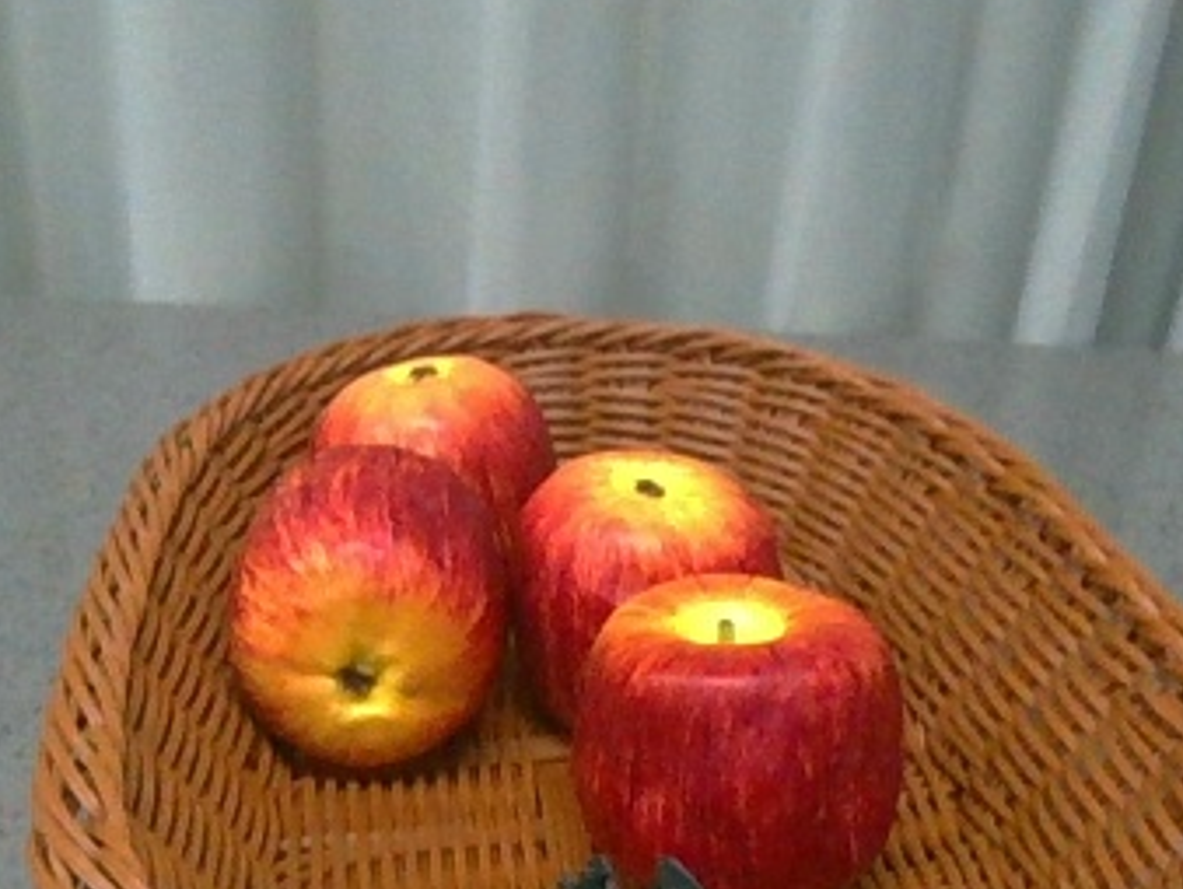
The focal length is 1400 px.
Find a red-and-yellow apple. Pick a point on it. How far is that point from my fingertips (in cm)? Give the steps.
Where the fingertips would meet: pixel (601, 881), depth ≈ 10.2 cm
Red-and-yellow apple: pixel (740, 740), depth ≈ 26.0 cm
Ahead = object depth - fingertip depth = 26.0 - 10.2 = 15.8 cm
Right of the fingertips ≈ 4.0 cm
Down from the fingertips ≈ 0.7 cm
Straight-line distance = sqrt(ahead^2 + right^2 + down^2) = sqrt(15.8^2 + 4.0^2 + 0.7^2) = 16.3 cm
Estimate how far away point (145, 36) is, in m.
0.608
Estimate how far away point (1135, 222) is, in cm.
65.1
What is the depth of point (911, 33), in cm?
61.0
